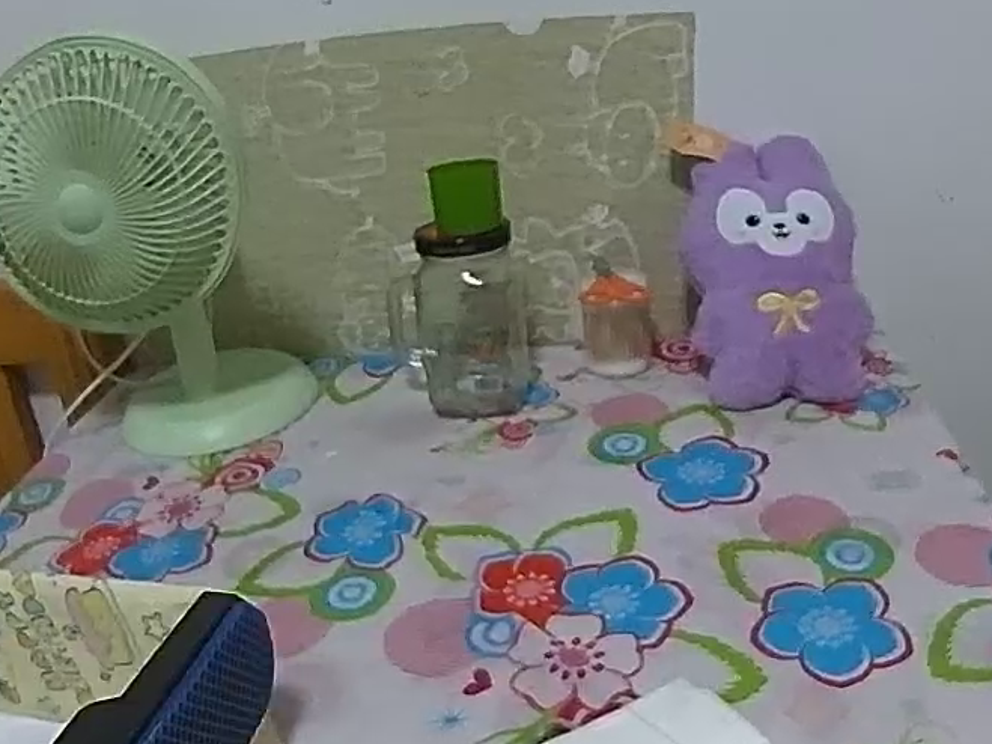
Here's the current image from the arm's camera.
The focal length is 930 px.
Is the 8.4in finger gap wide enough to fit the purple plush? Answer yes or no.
Yes

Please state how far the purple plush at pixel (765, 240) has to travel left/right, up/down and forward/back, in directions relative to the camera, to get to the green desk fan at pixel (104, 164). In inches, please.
17.4in to the left, then 1.5in up, then 6.4in back

